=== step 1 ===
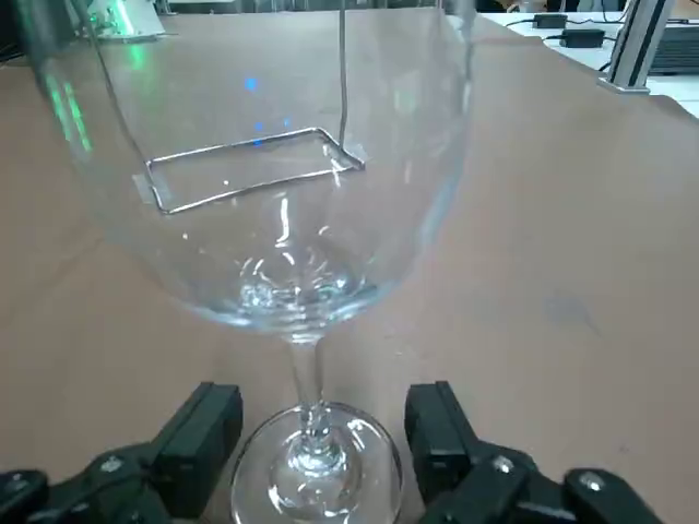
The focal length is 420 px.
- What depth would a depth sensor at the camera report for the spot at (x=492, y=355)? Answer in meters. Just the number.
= 0.222
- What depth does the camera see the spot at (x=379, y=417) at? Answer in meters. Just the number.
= 0.194
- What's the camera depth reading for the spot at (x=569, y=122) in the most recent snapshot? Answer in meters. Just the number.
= 0.526
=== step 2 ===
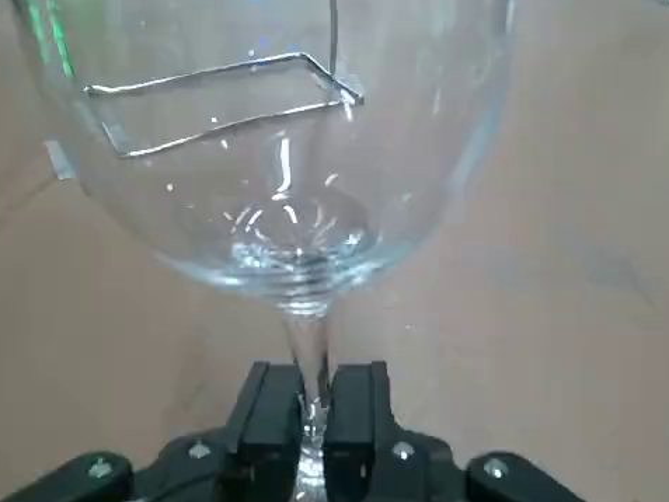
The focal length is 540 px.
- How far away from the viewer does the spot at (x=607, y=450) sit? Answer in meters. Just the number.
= 0.187
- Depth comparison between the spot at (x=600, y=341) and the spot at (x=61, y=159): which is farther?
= spot at (x=61, y=159)
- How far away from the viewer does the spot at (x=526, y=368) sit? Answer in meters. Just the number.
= 0.216
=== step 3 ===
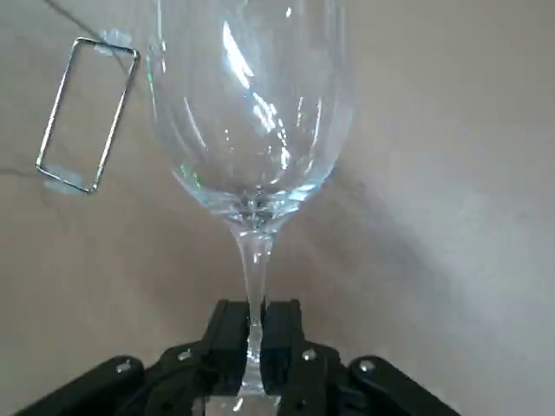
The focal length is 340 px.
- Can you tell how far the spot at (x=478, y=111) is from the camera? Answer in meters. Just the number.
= 0.305
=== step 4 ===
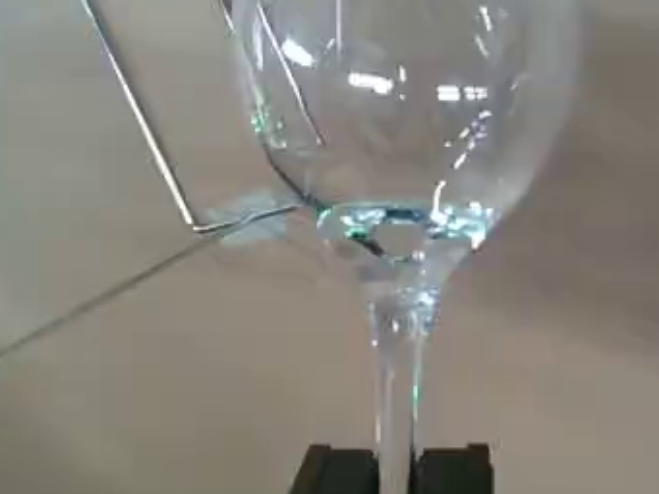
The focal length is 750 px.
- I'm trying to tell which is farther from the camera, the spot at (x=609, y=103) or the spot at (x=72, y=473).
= spot at (x=72, y=473)
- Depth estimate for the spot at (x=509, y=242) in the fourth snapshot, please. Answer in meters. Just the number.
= 0.411
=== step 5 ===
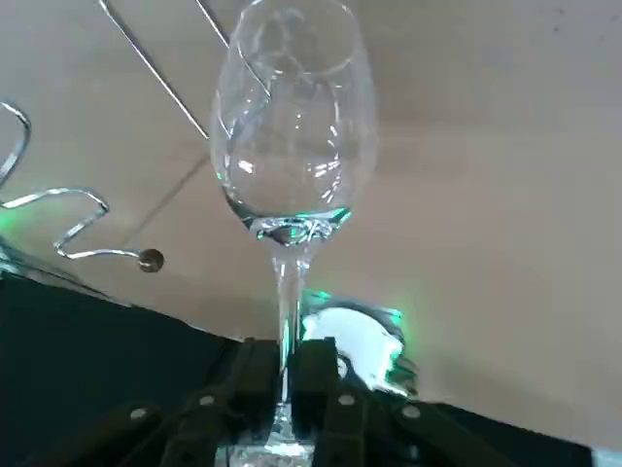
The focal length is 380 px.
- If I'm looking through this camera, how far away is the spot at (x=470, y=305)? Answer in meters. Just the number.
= 0.572
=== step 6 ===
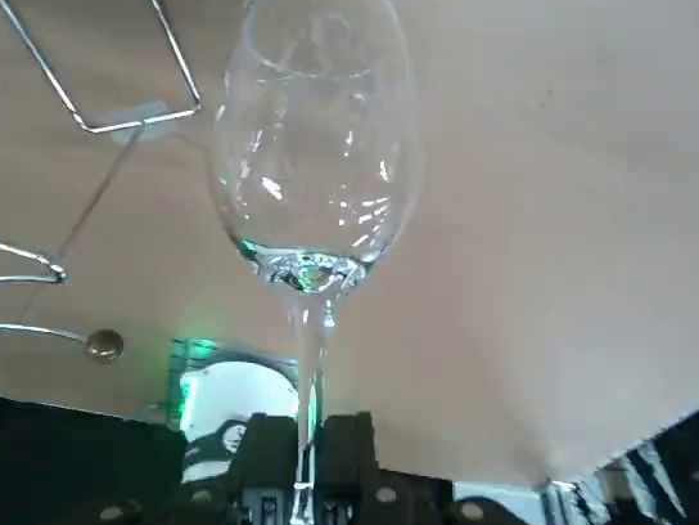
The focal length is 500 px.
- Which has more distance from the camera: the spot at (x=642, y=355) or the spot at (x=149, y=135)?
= spot at (x=642, y=355)
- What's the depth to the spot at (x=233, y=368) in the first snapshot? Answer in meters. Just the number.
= 0.218
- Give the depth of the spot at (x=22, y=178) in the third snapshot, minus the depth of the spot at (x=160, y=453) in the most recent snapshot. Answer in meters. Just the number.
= -0.407
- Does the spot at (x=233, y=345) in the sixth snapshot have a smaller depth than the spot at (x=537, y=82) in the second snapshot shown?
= No
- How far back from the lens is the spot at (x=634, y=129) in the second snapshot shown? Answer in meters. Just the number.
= 0.377
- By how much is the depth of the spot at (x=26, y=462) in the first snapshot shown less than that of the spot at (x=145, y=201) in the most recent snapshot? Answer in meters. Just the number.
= 0.336
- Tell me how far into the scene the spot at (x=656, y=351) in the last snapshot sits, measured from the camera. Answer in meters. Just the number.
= 0.660
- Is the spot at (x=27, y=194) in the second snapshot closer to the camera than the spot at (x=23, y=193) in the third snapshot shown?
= Yes
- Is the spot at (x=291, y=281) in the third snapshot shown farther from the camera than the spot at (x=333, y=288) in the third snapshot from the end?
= No
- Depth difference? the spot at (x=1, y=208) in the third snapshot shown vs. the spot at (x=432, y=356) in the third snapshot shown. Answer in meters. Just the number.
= 0.200
